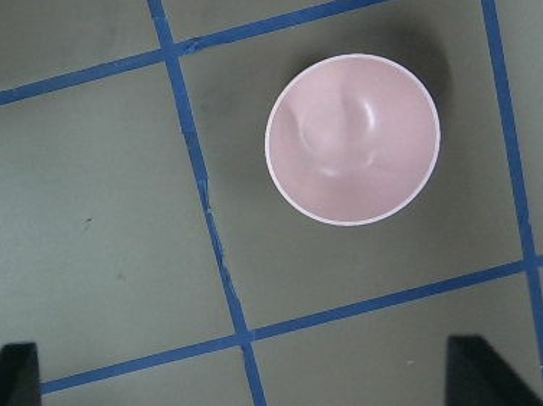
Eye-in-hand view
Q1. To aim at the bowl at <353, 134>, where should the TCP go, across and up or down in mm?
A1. right 110 and up 6

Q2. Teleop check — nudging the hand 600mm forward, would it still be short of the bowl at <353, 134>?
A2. no

